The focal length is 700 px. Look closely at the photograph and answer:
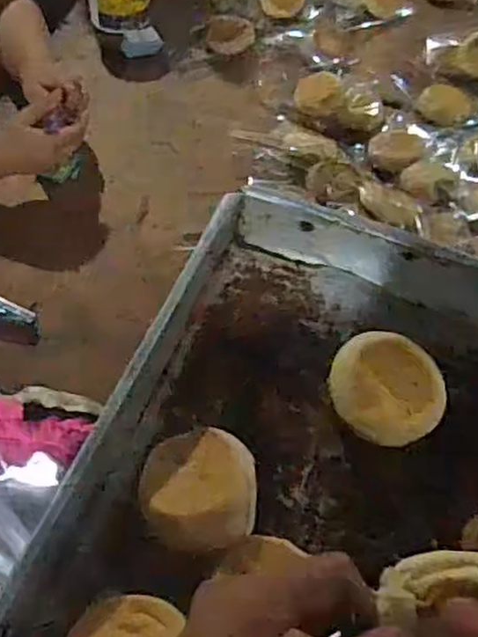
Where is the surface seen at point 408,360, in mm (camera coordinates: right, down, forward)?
(118, 28, 505)

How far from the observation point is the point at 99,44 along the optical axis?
43.69 inches

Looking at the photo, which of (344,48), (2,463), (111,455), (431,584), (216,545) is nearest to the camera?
(431,584)

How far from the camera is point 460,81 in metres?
1.118

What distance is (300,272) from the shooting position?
1.860 feet

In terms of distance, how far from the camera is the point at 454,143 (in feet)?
3.347

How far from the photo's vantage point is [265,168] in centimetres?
97.6

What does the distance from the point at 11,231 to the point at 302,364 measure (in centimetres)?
57.4

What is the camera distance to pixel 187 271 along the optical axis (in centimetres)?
49.0

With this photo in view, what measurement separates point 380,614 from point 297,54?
3.211ft

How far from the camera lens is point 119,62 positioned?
3.544ft

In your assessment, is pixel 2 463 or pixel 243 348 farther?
pixel 2 463

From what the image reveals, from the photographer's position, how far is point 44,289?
2.723 ft

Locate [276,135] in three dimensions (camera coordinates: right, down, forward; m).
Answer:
(0.055, -0.268, 1.007)

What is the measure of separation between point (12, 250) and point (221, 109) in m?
0.370

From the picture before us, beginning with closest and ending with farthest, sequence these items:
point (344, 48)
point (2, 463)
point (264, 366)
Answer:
point (264, 366) → point (2, 463) → point (344, 48)

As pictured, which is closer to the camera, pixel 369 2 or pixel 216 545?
pixel 216 545

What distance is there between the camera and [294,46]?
1.142 metres

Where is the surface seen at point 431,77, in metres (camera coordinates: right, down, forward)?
(0.299, -0.376, 1.087)

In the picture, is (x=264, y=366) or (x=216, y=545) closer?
(x=216, y=545)

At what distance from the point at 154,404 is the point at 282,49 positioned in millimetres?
832

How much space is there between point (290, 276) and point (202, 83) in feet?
1.968
